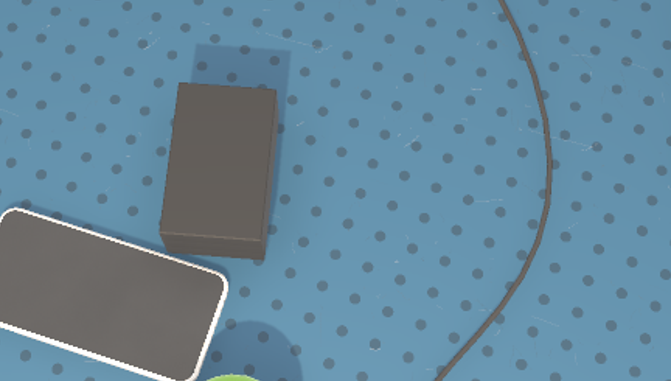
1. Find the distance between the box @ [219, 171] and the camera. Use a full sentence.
The photo places the box @ [219, 171] at a depth of 0.694 m.
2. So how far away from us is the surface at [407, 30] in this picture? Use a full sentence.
Relative to the camera, the surface at [407, 30] sits at a depth of 0.772 m.
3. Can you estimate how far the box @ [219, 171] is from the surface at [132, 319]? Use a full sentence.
A string stretched from the surface at [132, 319] to the box @ [219, 171] would measure 0.102 m.
